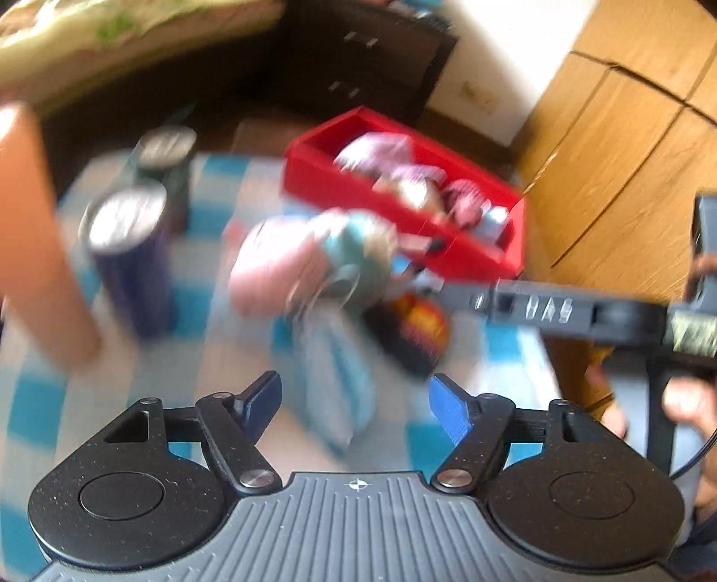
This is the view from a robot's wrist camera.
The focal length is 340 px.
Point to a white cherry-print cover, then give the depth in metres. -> I don't see the white cherry-print cover anywhere in the frame.
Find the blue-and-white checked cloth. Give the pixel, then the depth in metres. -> (215, 323), 0.25 m
